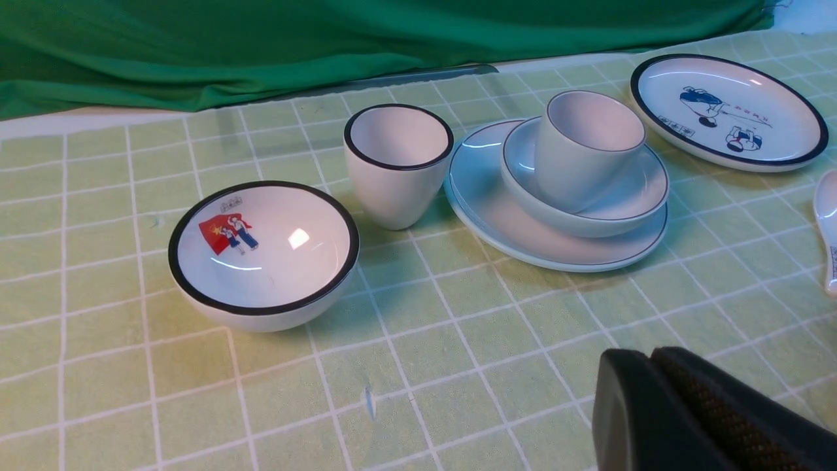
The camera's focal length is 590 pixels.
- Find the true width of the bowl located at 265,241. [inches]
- Maybe 4 in.
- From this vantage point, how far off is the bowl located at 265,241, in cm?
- Roughly 41 cm.
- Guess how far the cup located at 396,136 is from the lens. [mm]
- 439 mm, roughly.
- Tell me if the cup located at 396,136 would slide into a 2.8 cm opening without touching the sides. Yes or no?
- No
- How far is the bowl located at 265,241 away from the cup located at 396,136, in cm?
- About 12 cm apart.
